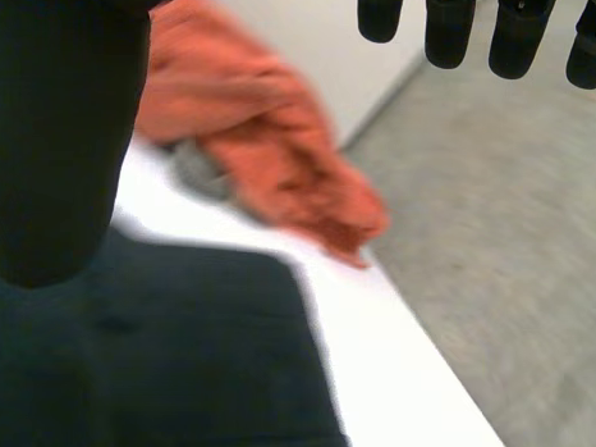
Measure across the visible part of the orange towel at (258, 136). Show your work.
Actual size ≈ 13.1 cm
Edges: (228, 172), (305, 84)
Size in the image = sqrt((305 - 228)^2 + (172 - 84)^2) = 117 px
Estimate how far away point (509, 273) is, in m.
0.711
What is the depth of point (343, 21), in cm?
85.8
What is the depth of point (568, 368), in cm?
62.5
